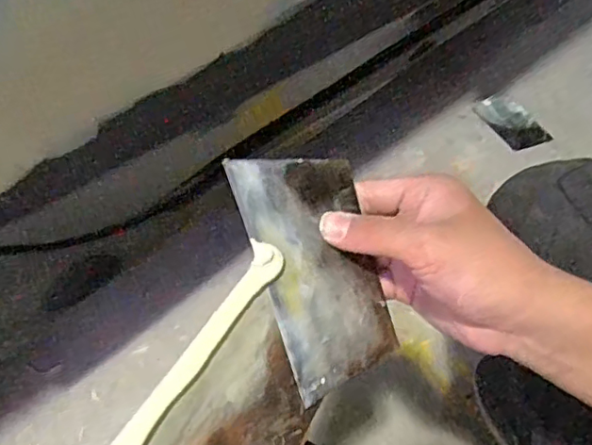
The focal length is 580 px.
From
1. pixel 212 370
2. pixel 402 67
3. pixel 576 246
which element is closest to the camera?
pixel 212 370

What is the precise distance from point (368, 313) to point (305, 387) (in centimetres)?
5.9

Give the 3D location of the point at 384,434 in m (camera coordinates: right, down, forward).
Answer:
(0.114, 0.274, 0.755)

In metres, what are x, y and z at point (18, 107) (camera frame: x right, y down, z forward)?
(-0.228, -0.094, 0.478)

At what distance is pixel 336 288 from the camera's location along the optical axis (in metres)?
0.33

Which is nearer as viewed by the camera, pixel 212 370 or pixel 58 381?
pixel 212 370

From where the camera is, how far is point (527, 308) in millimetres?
295

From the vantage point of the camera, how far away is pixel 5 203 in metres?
0.49

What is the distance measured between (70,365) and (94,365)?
0.106ft

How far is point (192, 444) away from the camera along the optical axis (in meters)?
0.25

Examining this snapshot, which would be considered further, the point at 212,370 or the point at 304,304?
the point at 304,304

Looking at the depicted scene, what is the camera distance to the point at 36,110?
48.5cm

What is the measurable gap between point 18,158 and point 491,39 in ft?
2.52

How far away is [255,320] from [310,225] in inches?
2.48

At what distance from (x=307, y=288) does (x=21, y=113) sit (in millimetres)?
308

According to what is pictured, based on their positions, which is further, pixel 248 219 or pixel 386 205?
pixel 386 205

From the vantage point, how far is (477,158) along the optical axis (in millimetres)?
928

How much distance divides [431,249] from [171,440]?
153mm

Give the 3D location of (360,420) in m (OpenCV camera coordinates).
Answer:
(0.084, 0.257, 0.759)

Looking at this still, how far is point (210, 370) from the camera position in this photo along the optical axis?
0.27 metres

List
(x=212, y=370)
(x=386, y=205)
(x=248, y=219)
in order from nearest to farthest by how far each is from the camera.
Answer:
(x=212, y=370), (x=248, y=219), (x=386, y=205)

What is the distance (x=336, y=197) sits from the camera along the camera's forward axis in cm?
33.4

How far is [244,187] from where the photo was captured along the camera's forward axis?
11.99 inches
